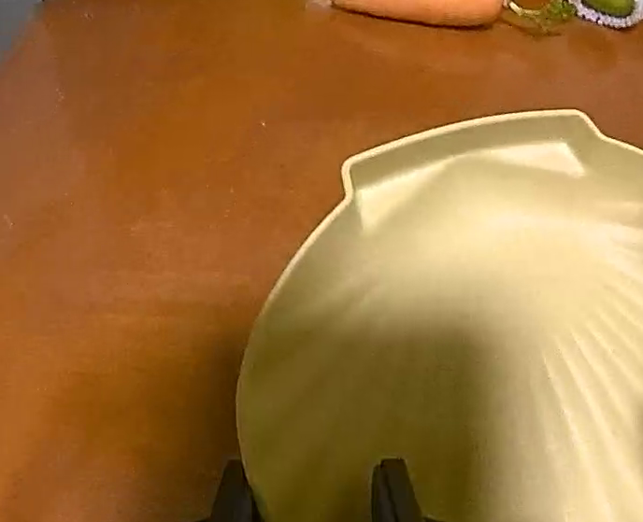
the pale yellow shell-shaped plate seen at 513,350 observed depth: 13.9 centimeters.
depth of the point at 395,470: 10.5 centimeters.
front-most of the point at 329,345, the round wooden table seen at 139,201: The point at 329,345.
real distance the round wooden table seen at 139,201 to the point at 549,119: 13.9 centimeters.
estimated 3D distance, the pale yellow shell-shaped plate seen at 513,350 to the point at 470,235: 3.3 centimeters.
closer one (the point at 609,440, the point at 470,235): The point at 609,440.
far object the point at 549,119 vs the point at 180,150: The point at 180,150.
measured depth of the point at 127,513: 13.0 centimeters.
